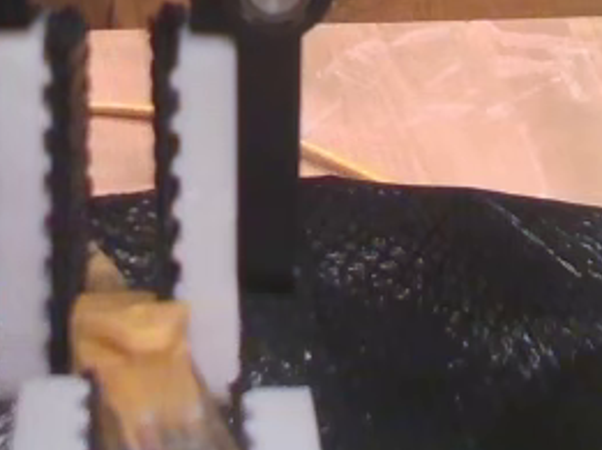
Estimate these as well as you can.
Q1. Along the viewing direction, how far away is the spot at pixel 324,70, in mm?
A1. around 655 mm

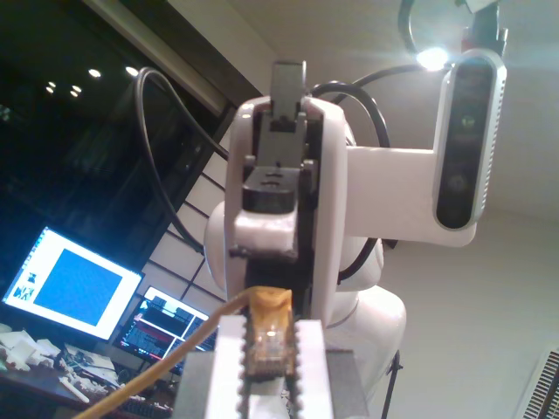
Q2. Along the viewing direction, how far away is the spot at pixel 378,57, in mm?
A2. around 2405 mm

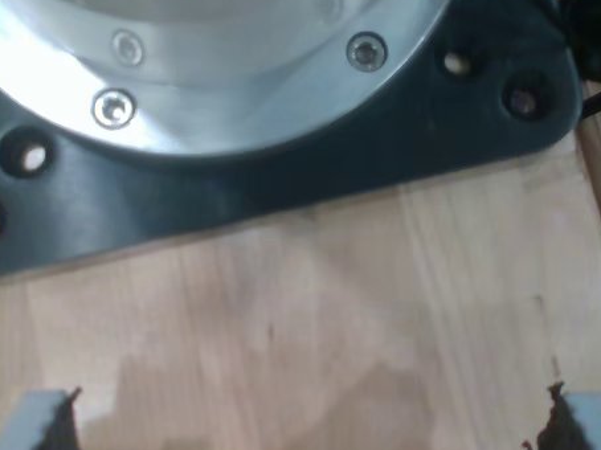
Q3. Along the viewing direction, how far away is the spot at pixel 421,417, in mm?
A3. around 173 mm

